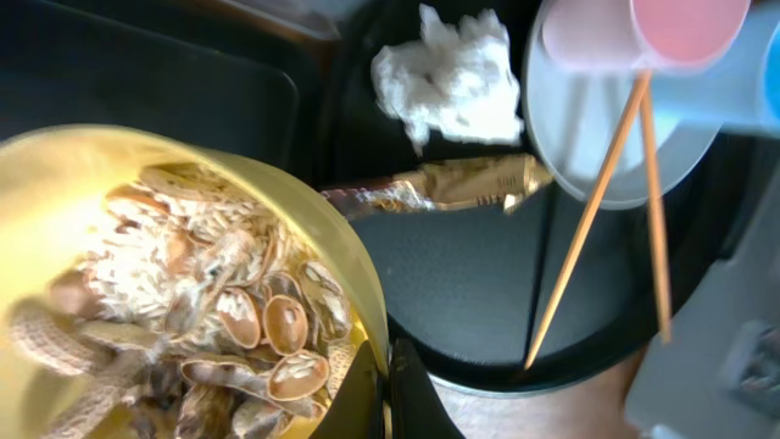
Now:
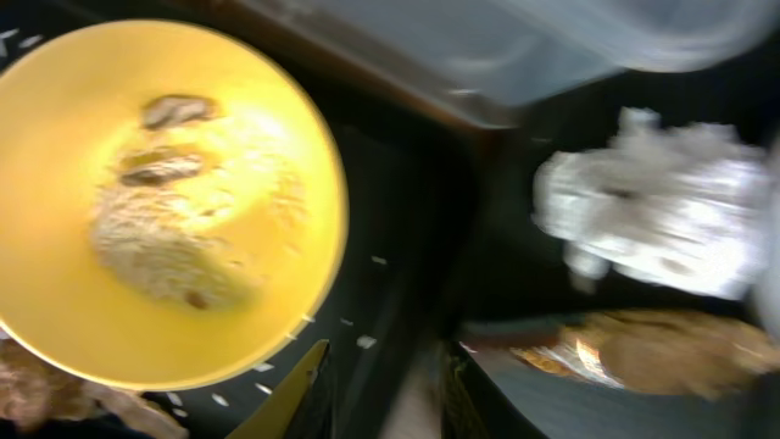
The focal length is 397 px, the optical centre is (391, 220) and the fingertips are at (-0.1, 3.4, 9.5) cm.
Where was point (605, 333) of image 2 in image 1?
[427, 175]
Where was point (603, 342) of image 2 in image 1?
[424, 180]
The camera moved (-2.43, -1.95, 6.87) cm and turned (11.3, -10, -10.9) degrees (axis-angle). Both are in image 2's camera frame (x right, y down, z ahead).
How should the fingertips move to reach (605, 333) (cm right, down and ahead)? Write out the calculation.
In image 1: (427, 175)
Lens distortion: small
Without the rotation = (427, 175) rotated by (-11.3, 10, 10.9) degrees = (499, 268)
Disparity in x = 499 - 605 = -106 px
Pixels from centre = 499 - 391 = 108 px
Depth = (focal length * move right - pixels from centre * move ahead) / disparity = (397 * (-2.43) - 108 * 6.87) / (-106) = (-964.71 - 741.96) / (-106) = -1706.67 / (-106) = 16.1 cm
Right of the camera = (x - centre x) * depth / focal length = (605 - 391) * 16.1 / 397 = 8.7 cm
Down from the camera = (y - centre y) * depth / focal length = (333 - 220) * 16.1 / 397 = 4.6 cm
Offset = (right, down, depth) - fingertips = (8.7, 4.6, 16.1) - (-0.1, 3.4, 9.5) = (8.8, 1.2, 6.6) cm
If I closed now, would that point be between the fingertips? no
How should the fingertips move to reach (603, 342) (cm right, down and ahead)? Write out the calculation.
In image 1: (424, 180)
Lens distortion: small
Without the rotation = (424, 180) rotated by (-11.3, 10, 10.9) degrees = (495, 272)
Disparity in x = 495 - 603 = -108 px
Pixels from centre = 495 - 391 = 104 px
Depth = (focal length * move right - pixels from centre * move ahead) / disparity = (397 * (-2.43) - 104 * 6.87) / (-108) = (-964.71 - 714.48) / (-108) = -1679.19 / (-108) = 15.5 cm
Right of the camera = (x - centre x) * depth / focal length = (603 - 391) * 15.5 / 397 = 8.3 cm
Down from the camera = (y - centre y) * depth / focal length = (342 - 220) * 15.5 / 397 = 4.8 cm
Offset = (right, down, depth) - fingertips = (8.3, 4.8, 15.5) - (-0.1, 3.4, 9.5) = (8.4, 1.4, 6.0) cm
If I closed now, would that point be between the fingertips? no
